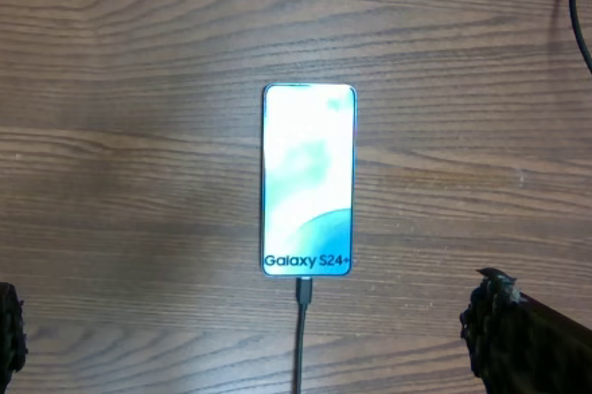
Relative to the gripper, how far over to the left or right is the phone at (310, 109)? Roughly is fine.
0.06 meters right, more or less.
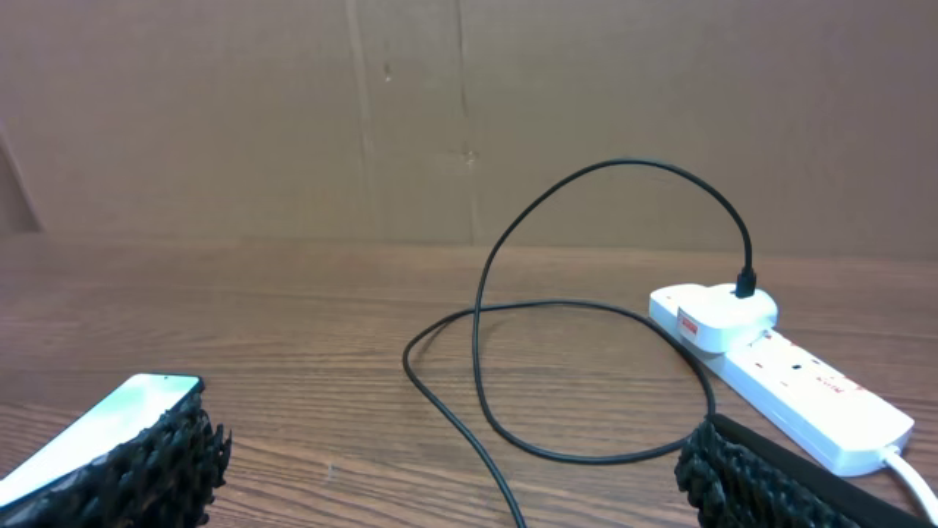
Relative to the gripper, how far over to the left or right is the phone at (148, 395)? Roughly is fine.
0.27 meters left, more or less.
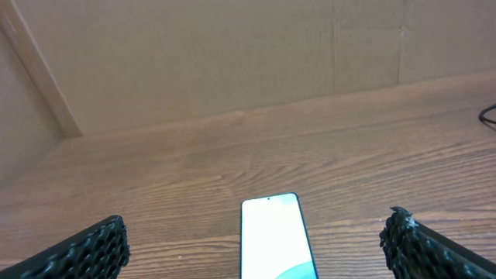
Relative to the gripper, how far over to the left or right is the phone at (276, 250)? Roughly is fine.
0.03 meters right, more or less.
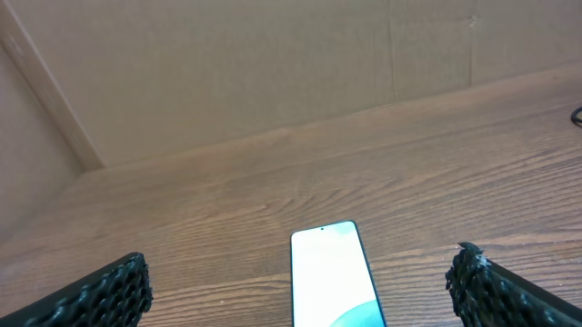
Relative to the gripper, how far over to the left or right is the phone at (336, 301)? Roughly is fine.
0.04 meters right, more or less.
